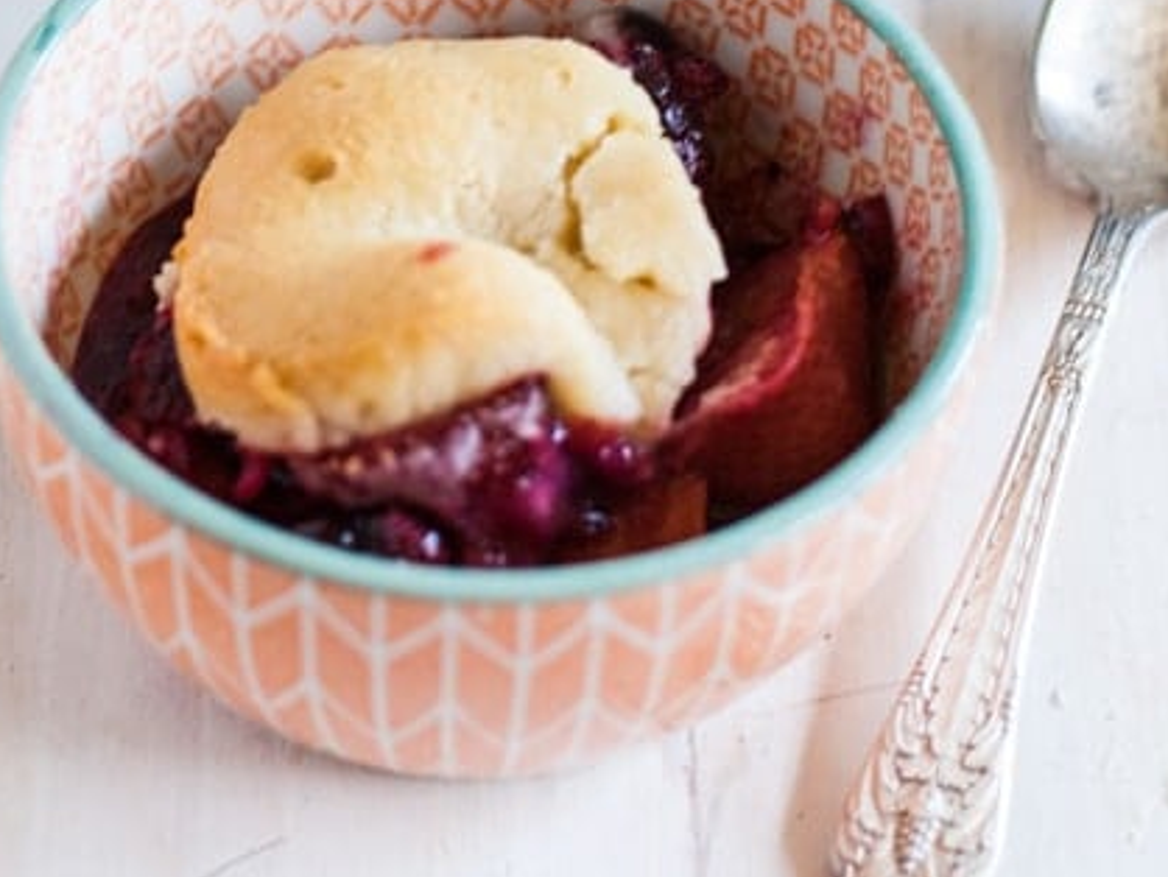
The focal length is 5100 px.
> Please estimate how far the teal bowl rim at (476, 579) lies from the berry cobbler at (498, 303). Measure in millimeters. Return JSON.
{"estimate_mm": 38}
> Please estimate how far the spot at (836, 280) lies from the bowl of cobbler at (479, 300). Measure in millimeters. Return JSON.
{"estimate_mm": 52}
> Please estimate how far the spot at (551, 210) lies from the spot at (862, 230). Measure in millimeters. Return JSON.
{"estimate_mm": 42}
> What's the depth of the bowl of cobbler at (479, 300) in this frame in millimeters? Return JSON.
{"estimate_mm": 574}
